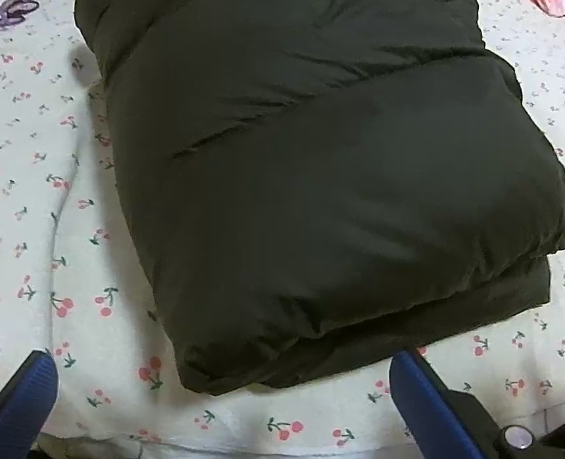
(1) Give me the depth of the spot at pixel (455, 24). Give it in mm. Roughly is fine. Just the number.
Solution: 151
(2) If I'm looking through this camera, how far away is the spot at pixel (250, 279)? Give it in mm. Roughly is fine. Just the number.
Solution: 116
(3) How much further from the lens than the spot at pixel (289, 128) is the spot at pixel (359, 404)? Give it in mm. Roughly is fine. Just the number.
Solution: 79
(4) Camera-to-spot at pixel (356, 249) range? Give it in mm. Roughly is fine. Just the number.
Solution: 117
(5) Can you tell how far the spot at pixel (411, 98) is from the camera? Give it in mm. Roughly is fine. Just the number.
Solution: 129
